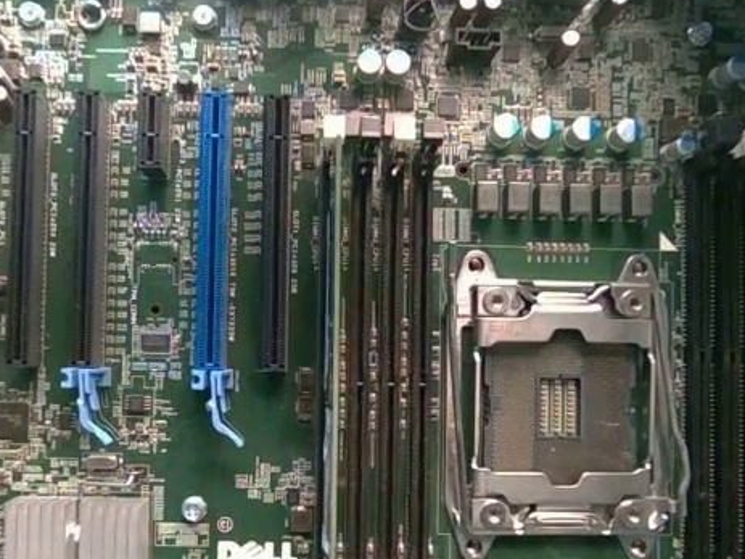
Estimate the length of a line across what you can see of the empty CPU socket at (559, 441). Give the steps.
Actual size ≈ 8.4 cm
Opposite edges: (559, 281), (559, 535)
Apparent size = 535 − 281 = 254 px
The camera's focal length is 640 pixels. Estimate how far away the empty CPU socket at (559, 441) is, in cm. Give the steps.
Depth = focal length × actual size / apparent size = 640 × 8.4 / 254 = 21.2 cm
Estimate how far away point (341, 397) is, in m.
0.21
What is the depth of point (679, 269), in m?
0.22
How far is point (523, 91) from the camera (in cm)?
21.7
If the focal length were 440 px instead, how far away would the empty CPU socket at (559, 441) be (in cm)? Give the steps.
Depth = focal length × actual size / apparent size = 440 × 8.4 / 254 = 14.6 cm
